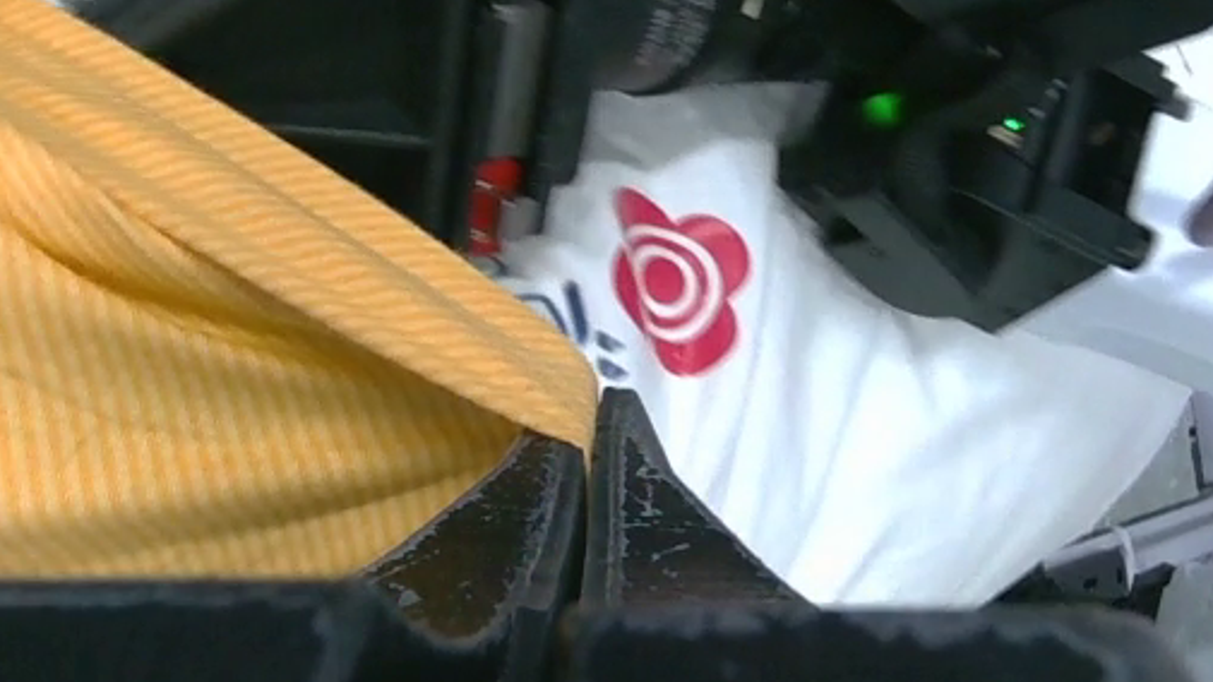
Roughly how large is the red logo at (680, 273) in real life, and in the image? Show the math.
Actual size ≈ 3.8 cm
Opposite edges: (677, 373), (682, 217)
Size in the image = √((682 - 677)² + (373 - 217)²) = 156 px
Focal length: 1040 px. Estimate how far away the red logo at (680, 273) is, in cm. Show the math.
Depth = focal length · actual size / size in the image = 1040 · 3.8 / 156 = 25.3 cm
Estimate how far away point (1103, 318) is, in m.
0.275
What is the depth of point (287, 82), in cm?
17.4
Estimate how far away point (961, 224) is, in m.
0.255
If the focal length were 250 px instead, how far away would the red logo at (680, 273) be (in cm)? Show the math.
Depth = focal length · actual size / size in the image = 250 · 3.8 / 156 = 6.1 cm
